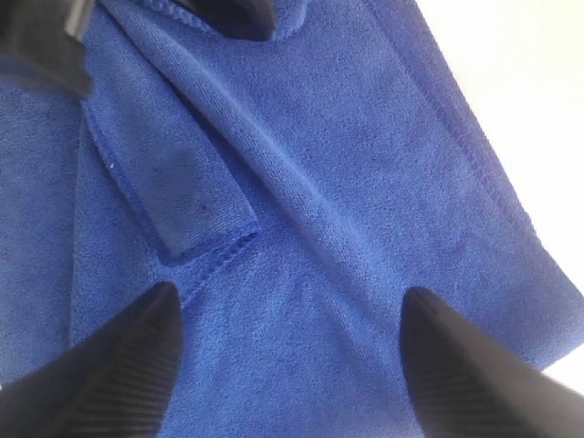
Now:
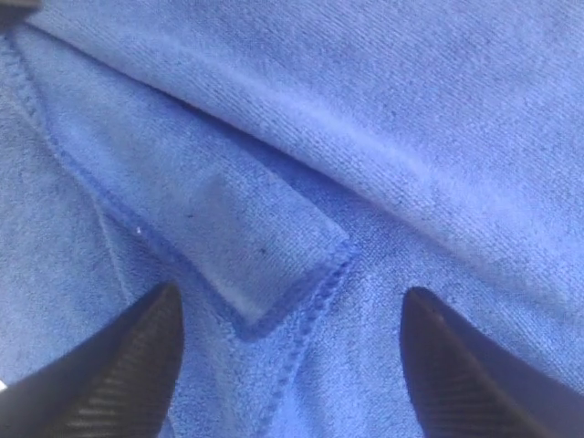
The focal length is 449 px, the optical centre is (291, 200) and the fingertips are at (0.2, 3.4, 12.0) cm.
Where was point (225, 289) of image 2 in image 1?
[164, 226]
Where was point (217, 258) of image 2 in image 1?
[166, 204]
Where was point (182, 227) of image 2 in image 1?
[146, 176]
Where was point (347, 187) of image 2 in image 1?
[269, 189]
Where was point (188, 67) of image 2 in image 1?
[198, 75]
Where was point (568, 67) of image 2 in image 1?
[411, 167]
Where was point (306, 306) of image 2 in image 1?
[212, 259]
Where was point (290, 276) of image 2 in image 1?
[216, 229]
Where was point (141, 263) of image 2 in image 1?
[100, 192]
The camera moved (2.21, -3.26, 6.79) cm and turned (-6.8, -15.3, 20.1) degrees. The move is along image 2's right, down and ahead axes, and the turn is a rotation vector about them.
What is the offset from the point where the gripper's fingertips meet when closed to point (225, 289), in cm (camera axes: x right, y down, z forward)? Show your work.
Same point in image 1: (164, 226)
Lens distortion: small
With the camera's turn undone = (164, 226) rotated by (6.8, 15.3, -20.1) degrees = (292, 193)
Parallax in y = 193 - 289 = -96 px
Pixels from centre = 193 - 200 = -7 px
Depth = (focal length * move down - pixels from centre * move ahead) / parallax = (449 * (-3.26) - (-7) * 6.79) / (-96) = (-1463.74 - (-47.53)) / (-96) = -1416.21 / (-96) = 14.8 cm
Right of the camera = (x - centre x) * depth / focal length = (225 - 291) * 14.8 / 449 = -2.2 cm
Down from the camera = (y - centre y) * depth / focal length = (289 - 200) * 14.8 / 449 = 2.9 cm
From the fingertips = (right, down, depth) - fingertips = (-2.2, 2.9, 14.8) - (0.2, 3.4, 12.0) = (-2.4, -0.5, 2.8) cm
If I closed now, would that point be between the fingertips? no
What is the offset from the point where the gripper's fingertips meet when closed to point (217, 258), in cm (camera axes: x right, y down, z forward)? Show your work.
Same point in image 1: (166, 204)
Lens distortion: small
With the camera's turn undone = (166, 204) rotated by (6.8, 15.3, -20.1) degrees = (286, 173)
Parallax in y = 173 - 258 = -85 px
Pixels from centre = 173 - 200 = -27 px
Depth = (focal length * move down - pixels from centre * move ahead) / parallax = (449 * (-3.26) - (-27) * 6.79) / (-85) = (-1463.74 - (-183.33)) / (-85) = -1280.41 / (-85) = 15.1 cm
Right of the camera = (x - centre x) * depth / focal length = (217 - 291) * 15.1 / 449 = -2.5 cm
Down from the camera = (y - centre y) * depth / focal length = (258 - 200) * 15.1 / 449 = 2.0 cm
From the fingertips = (right, down, depth) - fingertips = (-2.5, 2.0, 15.1) - (0.2, 3.4, 12.0) = (-2.7, -1.4, 3.1) cm
If I closed now, would that point be between the fingertips? no
